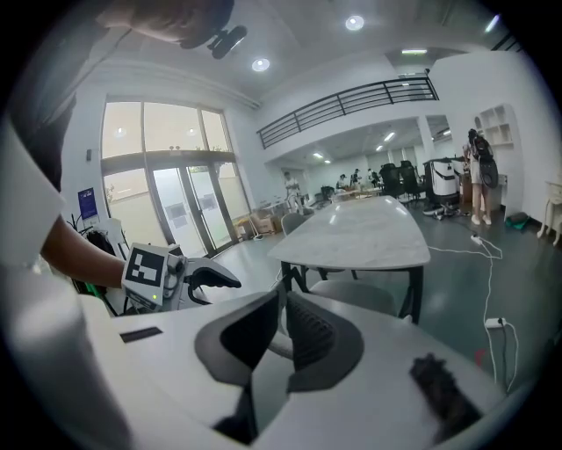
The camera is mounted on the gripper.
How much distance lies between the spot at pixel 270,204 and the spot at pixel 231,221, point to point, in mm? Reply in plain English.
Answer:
distance from the spot at pixel 270,204 to the spot at pixel 231,221 is roughly 1551 mm
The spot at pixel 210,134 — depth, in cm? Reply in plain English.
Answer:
The spot at pixel 210,134 lies at roughly 320.8 cm from the camera.
